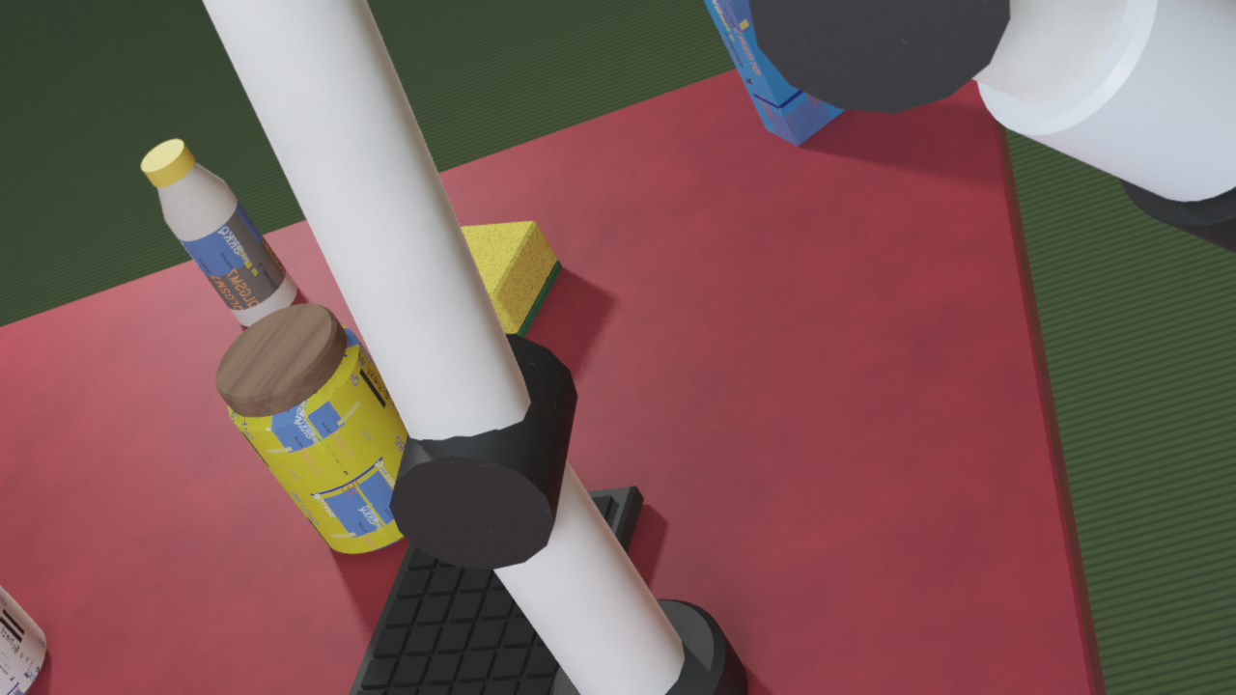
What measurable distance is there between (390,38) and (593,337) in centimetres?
228.8

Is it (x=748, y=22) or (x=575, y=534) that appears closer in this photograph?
(x=575, y=534)

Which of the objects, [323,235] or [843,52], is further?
[323,235]

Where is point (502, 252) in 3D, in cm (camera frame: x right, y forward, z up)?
(-6.7, 123.5, 5.5)

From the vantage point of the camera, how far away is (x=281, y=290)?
136.2 cm

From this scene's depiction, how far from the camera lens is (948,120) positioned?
3.974 ft

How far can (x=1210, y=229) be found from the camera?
0.641 m

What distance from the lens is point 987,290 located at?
1.092 metres

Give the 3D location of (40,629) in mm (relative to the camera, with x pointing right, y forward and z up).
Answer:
(-330, 1210, -161)

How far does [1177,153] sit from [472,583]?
0.544 metres

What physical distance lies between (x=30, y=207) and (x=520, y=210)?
2.378 m

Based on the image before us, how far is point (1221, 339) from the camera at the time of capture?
215.3cm

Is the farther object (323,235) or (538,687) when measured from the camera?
(538,687)

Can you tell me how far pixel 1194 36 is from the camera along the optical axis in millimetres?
589

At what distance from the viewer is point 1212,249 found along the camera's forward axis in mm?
2253

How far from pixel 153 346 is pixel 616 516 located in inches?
18.32

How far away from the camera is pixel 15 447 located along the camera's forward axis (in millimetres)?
1385
